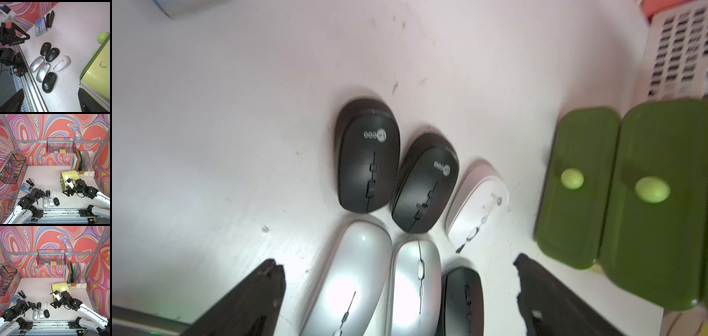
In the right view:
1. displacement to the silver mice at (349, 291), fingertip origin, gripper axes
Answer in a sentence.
Using the gripper's own axes, the move from the fingertips to the silver mice at (349, 291) is 1.6 inches left, 4.9 inches down and 2.8 inches forward.
